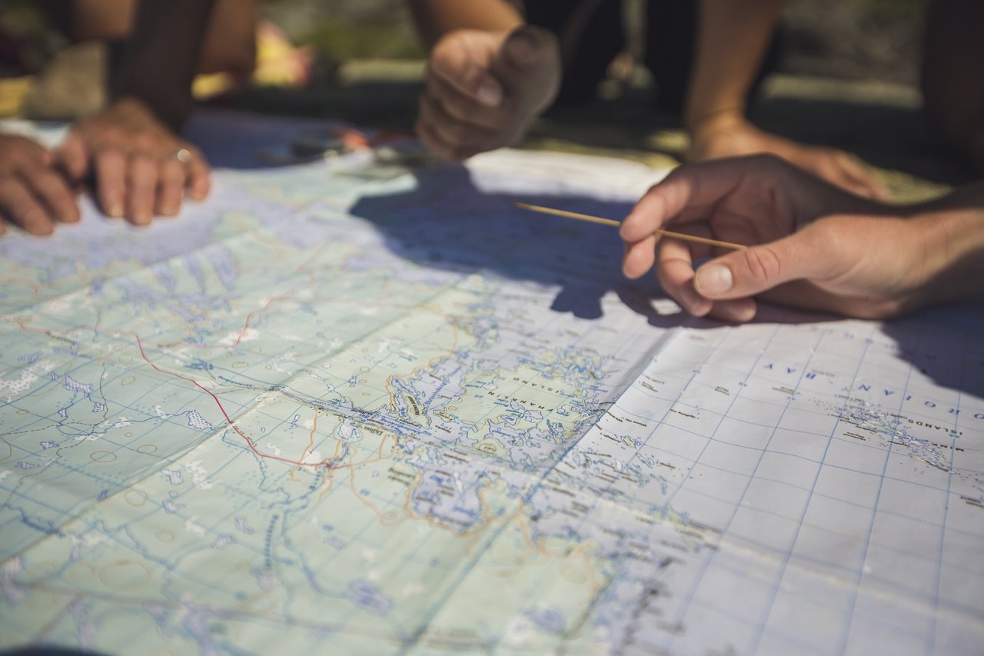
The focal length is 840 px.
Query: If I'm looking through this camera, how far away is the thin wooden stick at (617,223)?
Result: 39.8 cm.
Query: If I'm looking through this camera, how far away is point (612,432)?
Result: 33.0 cm.
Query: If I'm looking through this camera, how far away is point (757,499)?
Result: 30.0 cm.
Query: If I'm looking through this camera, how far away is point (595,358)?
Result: 38.0 cm.
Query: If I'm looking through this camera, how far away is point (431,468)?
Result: 30.8 cm.
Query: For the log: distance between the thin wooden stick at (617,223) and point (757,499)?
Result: 15.2 cm.
